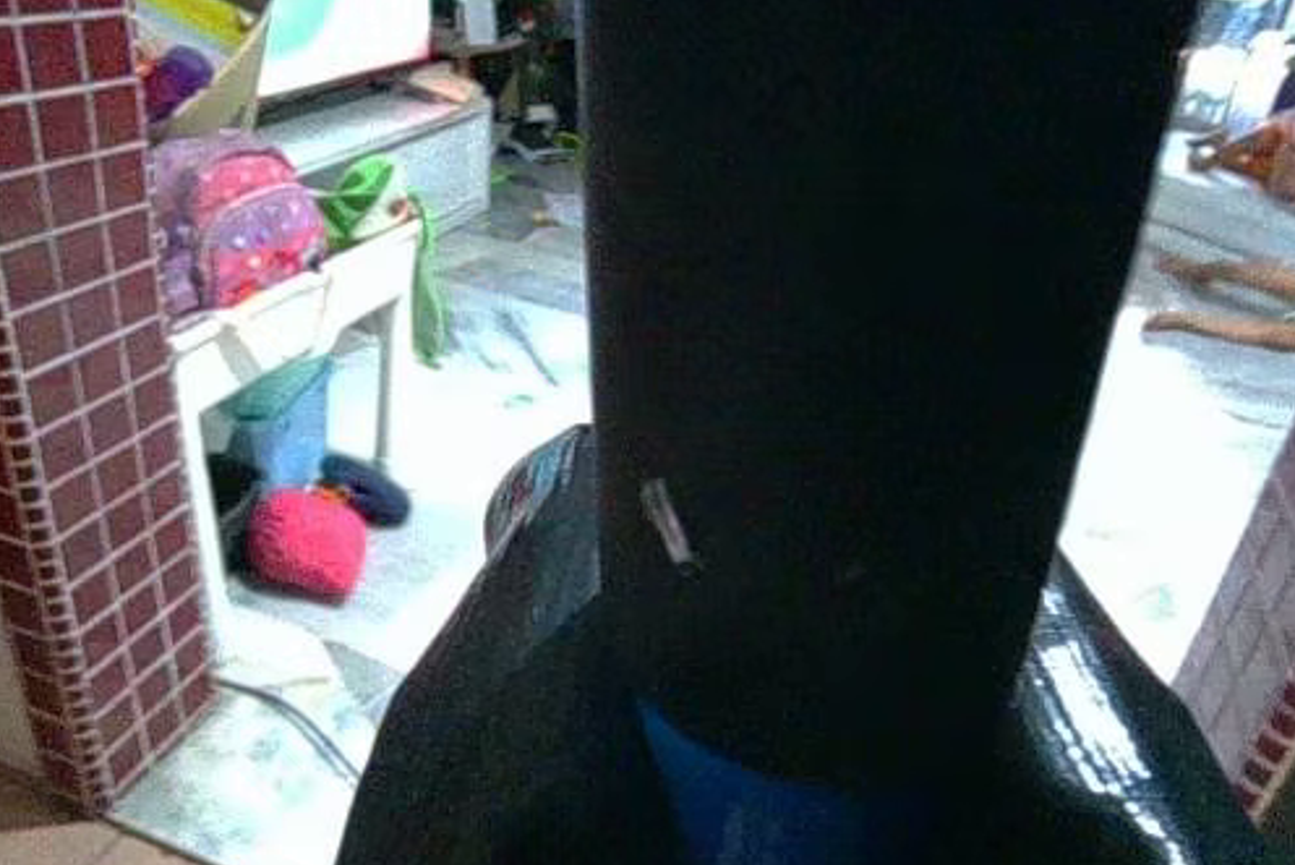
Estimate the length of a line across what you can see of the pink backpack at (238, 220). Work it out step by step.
Actual span ≈ 17.7 cm
Endpoints: (224, 131), (251, 294)
Span in pixels = sqrt((251 - 224)^2 + (294 - 131)^2) = 165 px
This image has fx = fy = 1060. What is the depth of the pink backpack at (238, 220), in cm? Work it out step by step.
Depth = focal length * actual span / span in pixels = 1060 * 17.7 / 165 = 113.7 cm
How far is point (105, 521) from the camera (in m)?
0.925
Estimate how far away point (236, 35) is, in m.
1.266
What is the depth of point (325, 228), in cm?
126.2
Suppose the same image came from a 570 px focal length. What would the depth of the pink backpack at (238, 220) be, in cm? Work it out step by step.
Depth = focal length * actual span / span in pixels = 570 * 17.7 / 165 = 61.1 cm
